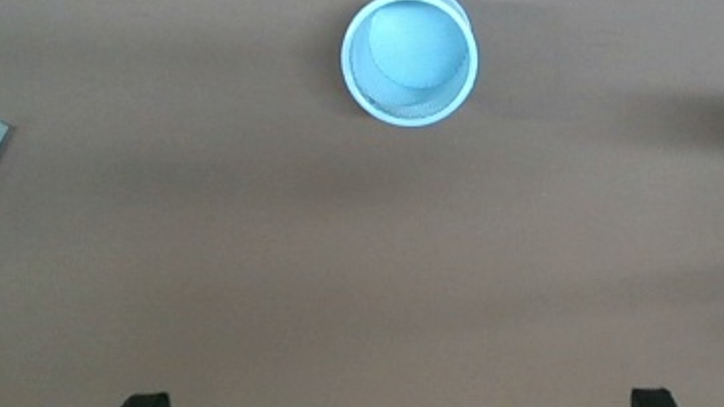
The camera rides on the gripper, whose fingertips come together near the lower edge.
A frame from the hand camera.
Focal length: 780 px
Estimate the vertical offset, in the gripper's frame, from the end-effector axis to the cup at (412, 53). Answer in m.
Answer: Up: 0.061 m.
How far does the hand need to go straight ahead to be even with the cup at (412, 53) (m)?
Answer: About 0.443 m.
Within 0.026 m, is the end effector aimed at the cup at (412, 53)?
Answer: Nope
